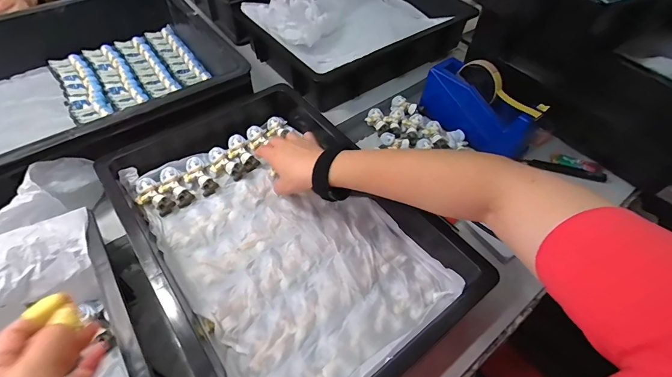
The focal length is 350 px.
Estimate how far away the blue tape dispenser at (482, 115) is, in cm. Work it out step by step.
Edges: (429, 71), (530, 140)
Actual size ≈ 21.0 cm
Apparent size = √((530 − 429)² + (140 − 71)²) = 122 px
Depth = focal length × actual size / apparent size = 350 × 21.0 / 122 = 60.2 cm
